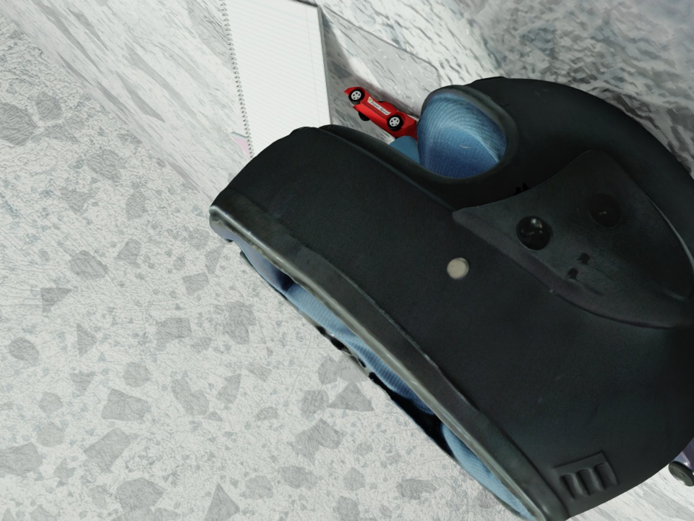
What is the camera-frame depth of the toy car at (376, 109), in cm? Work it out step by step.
Opposite edges: (344, 92), (416, 132)
True size across the line of sight: about 8.4 cm
Apparent size = sqrt((416 - 344)^2 + (132 - 92)^2) = 82 px
Focal length: about 660 px
Depth = focal length * true size / apparent size = 660 * 8.4 / 82 = 67.6 cm
